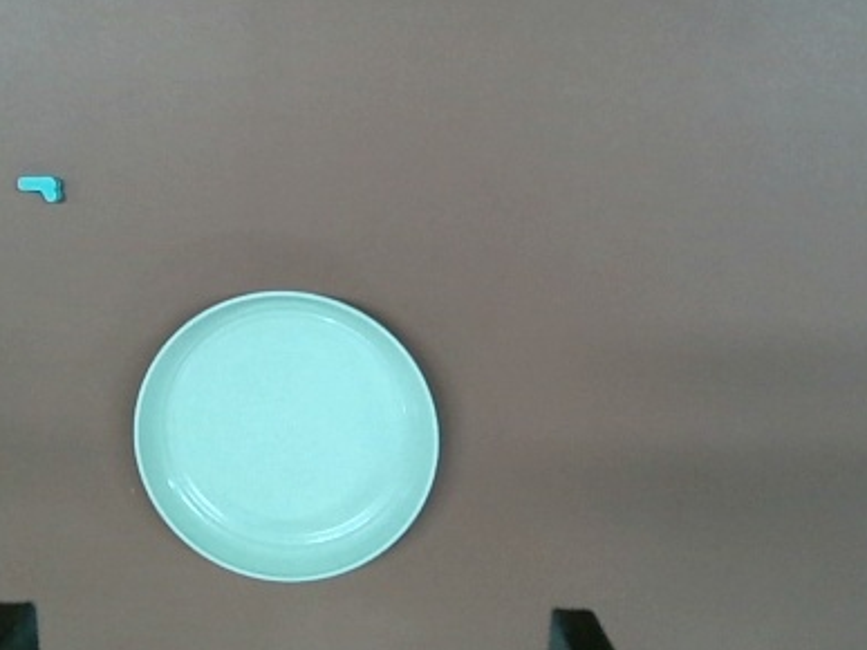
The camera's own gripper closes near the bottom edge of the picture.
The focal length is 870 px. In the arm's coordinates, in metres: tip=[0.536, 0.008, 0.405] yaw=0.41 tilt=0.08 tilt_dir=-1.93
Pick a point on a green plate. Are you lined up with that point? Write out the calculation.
Green plate: pixel (287, 422)
Going straight down, the gripper lands at: (373, 294)
Error right in the picture ≈ -0.058 m
Error up in the picture ≈ -0.086 m
Picture right, in the arm's axes = (cos(yaw), sin(yaw)) = (cos(0.41), sin(0.41)) = (0.917, 0.399)
Picture up, in the arm's axes = (-sin(yaw), cos(yaw)) = (-0.399, 0.917)
Move = error right * picture right + error up * picture up = -0.058 * (0.917, 0.399) + (-0.086) * (-0.399, 0.917) = (-0.019, -0.102) m
Goal = tip + move = (0.536, 0.008) + (-0.019, -0.102) = (0.517, -0.094) m
Distance to move = sqrt((-0.019)^2 + (-0.102)^2) = 0.104 m
Lined up (within 0.02 m)? 0.104 >= 0.02, so no
